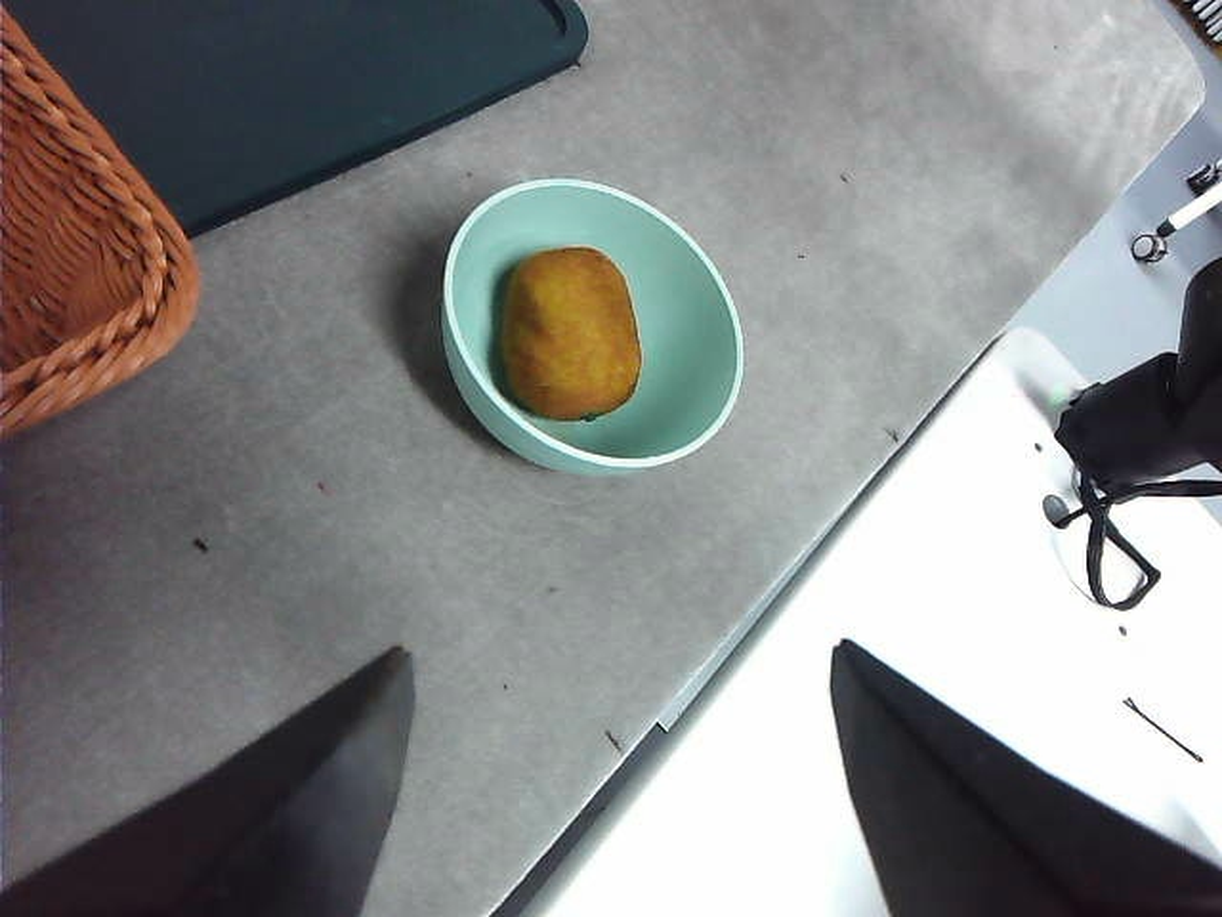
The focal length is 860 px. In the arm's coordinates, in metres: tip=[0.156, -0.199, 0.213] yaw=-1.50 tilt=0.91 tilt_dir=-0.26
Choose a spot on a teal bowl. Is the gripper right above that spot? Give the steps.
Teal bowl: at (703, 335)
Where the gripper would land: (401, 809)
Error right in the picture ≈ 0.095 m
Error up in the picture ≈ 0.182 m
Picture right, in the arm's axes = (cos(yaw), sin(yaw)) = (cos(-1.50), sin(-1.50)) = (0.071, -0.997)
Picture up, in the arm's axes = (-sin(yaw), cos(yaw)) = (0.997, 0.071)
Move = error right × picture right + error up × picture up = 0.095 × (0.071, -0.997) + 0.182 × (0.997, 0.071) = (0.188, -0.082) m
Goal = tip + move = (0.156, -0.199) + (0.188, -0.082) = (0.344, -0.281) m
Length of the move = √(0.188² + (-0.082)²) = 0.205 m
Lined up (within 0.02 m)? 0.205 ≥ 0.02, so no
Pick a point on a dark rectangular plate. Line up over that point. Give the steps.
Dark rectangular plate: at (287, 86)
Where the gripper would land: (401, 809)
Error right in the picture ≈ -0.081 m
Error up in the picture ≈ 0.271 m
Picture right, in the arm's axes = (cos(yaw), sin(yaw)) = (cos(-1.50), sin(-1.50)) = (0.071, -0.997)
Picture up, in the arm's axes = (-sin(yaw), cos(yaw)) = (0.997, 0.071)
Move = error right × picture right + error up × picture up = -0.081 × (0.071, -0.997) + 0.271 × (0.997, 0.071) = (0.264, 0.100) m
Goal = tip + move = (0.156, -0.199) + (0.264, 0.100) = (0.420, -0.099) m
Length of the move = √(0.264² + 0.100²) = 0.282 m
Already lined up (within 0.02 m)? 0.282 ≥ 0.02, so no
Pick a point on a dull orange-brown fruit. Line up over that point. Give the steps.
Dull orange-brown fruit: at (568, 331)
Where the gripper would land: (401, 809)
Error right in the picture ≈ 0.034 m
Error up in the picture ≈ 0.162 m
Picture right, in the arm's axes = (cos(yaw), sin(yaw)) = (cos(-1.50), sin(-1.50)) = (0.071, -0.997)
Picture up, in the arm's axes = (-sin(yaw), cos(yaw)) = (0.997, 0.071)
Move = error right × picture right + error up × picture up = 0.034 × (0.071, -0.997) + 0.162 × (0.997, 0.071) = (0.164, -0.022) m
Goal = tip + move = (0.156, -0.199) + (0.164, -0.022) = (0.320, -0.221) m
Length of the move = √(0.164² + (-0.022)²) = 0.165 m
Already lined up (within 0.02 m)? 0.165 ≥ 0.02, so no
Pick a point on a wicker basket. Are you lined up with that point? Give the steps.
Wicker basket: at (67, 249)
Where the gripper would land: (401, 809)
Error right in the picture ≈ -0.127 m
Error up in the picture ≈ 0.151 m
Picture right, in the arm's axes = (cos(yaw), sin(yaw)) = (cos(-1.50), sin(-1.50)) = (0.071, -0.997)
Picture up, in the arm's axes = (-sin(yaw), cos(yaw)) = (0.997, 0.071)
Move = error right × picture right + error up × picture up = -0.127 × (0.071, -0.997) + 0.151 × (0.997, 0.071) = (0.142, 0.137) m
Goal = tip + move = (0.156, -0.199) + (0.142, 0.137) = (0.298, -0.062) m
Length of the move = √(0.142² + 0.137²) = 0.197 m
Lined up (within 0.02 m)? 0.197 ≥ 0.02, so no
